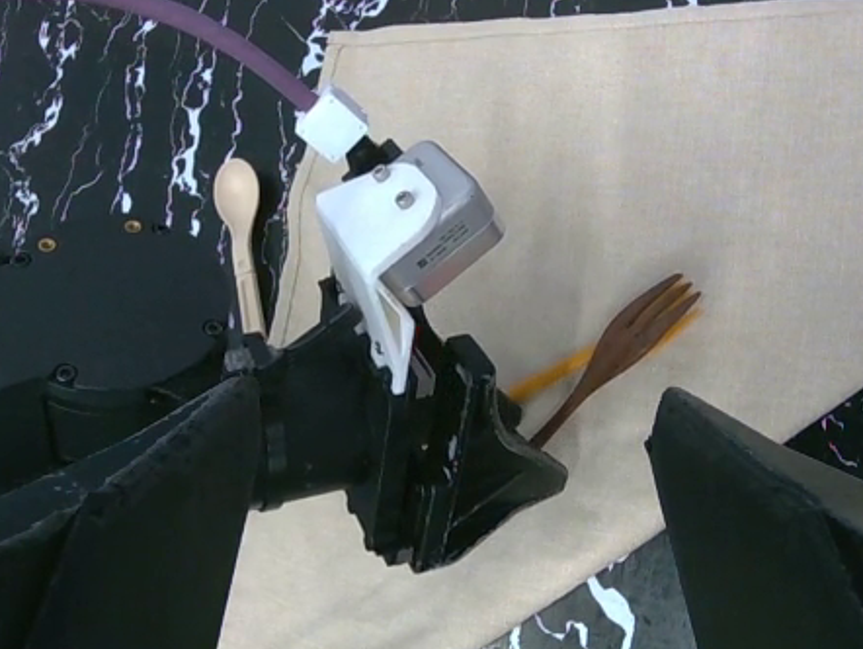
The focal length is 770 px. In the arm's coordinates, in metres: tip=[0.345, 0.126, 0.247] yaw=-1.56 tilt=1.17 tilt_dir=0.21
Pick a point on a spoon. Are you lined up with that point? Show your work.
Spoon: at (237, 188)
Spot straight below the gripper: (664, 458)
Offset right in the image: about -0.247 m
Offset up in the image: about 0.174 m
Image right, in the arm's axes = (cos(yaw), sin(yaw)) = (cos(-1.56), sin(-1.56)) = (0.011, -1.000)
Image up, in the arm's axes = (-sin(yaw), cos(yaw)) = (1.000, 0.011)
Move = offset right * image right + offset up * image up = -0.247 * (0.011, -1.000) + 0.174 * (1.000, 0.011) = (0.171, 0.249) m
New position = tip + move = (0.345, 0.126) + (0.171, 0.249) = (0.516, 0.375) m
Length of the move = sqrt(0.171^2 + 0.249^2) = 0.302 m
Lined up (within 0.02 m)? 0.302 >= 0.02, so no
